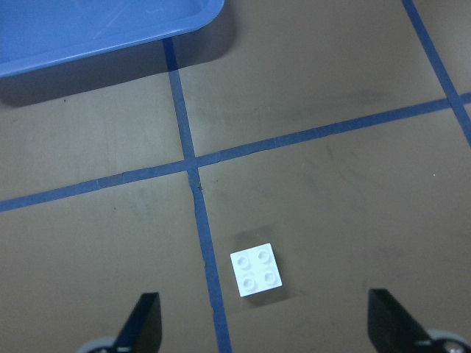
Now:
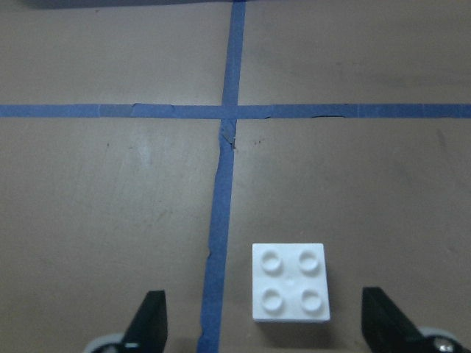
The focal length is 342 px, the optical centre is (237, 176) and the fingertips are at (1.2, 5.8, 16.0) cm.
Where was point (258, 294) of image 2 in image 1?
[240, 283]
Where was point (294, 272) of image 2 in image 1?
[257, 264]
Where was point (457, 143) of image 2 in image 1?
[339, 152]
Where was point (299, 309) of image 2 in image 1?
[264, 284]
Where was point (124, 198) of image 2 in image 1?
[139, 242]
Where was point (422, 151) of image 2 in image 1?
[319, 162]
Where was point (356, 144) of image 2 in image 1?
[278, 167]
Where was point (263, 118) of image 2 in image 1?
[215, 163]
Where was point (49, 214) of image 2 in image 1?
[91, 266]
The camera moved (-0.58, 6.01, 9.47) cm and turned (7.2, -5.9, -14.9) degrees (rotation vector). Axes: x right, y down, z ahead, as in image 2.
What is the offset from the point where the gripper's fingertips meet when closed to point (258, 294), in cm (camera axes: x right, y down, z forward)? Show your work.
In image 1: (240, 283)
Lens distortion: small
Without the rotation = (240, 283) rotated by (-7.2, 5.9, 14.9) degrees = (241, 334)
Shift in y = 334 - 294 = 40 px
Pixels from centre = 334 - 176 = 158 px
Depth = (focal length × move down - pixels from centre × move ahead) / shift = (342 × 6.01 - 158 × 9.47) / 40 = (2055.42 - 1496.26) / 40 = 559.16 / 40 = 14.0 cm
Right of the camera = (x - centre x) × depth / focal length = (258 - 237) × 14.0 / 342 = 0.9 cm
Down from the camera = (y - centre y) × depth / focal length = (294 - 176) × 14.0 / 342 = 4.8 cm
From the fingertips = (right, down, depth) - fingertips = (0.9, 4.8, 14.0) - (1.2, 5.8, 16.0) = (-0.3, -1.0, -2.0) cm
Would closing now pinch that exact spot? maybe
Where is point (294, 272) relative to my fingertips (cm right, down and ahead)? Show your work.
In image 1: (257, 264)
Lens distortion: small
Without the rotation = (257, 264) rotated by (-7.2, 5.9, 14.9) degrees = (264, 319)
Shift in y = 319 - 272 = 47 px
Pixels from centre = 319 - 176 = 143 px
Depth = (focal length × move down - pixels from centre × move ahead) / shift = (342 × 6.01 - 143 × 9.47) / 47 = (2055.42 - 1354.21) / 47 = 701.21 / 47 = 14.9 cm
Right of the camera = (x - centre x) × depth / focal length = (294 - 237) × 14.9 / 342 = 2.5 cm
Down from the camera = (y - centre y) × depth / focal length = (272 - 176) × 14.9 / 342 = 4.2 cm
From the fingertips = (right, down, depth) - fingertips = (2.5, 4.2, 14.9) - (1.2, 5.8, 16.0) = (1.3, -1.6, -1.1) cm
Would closing now pinch that exact spot? maybe
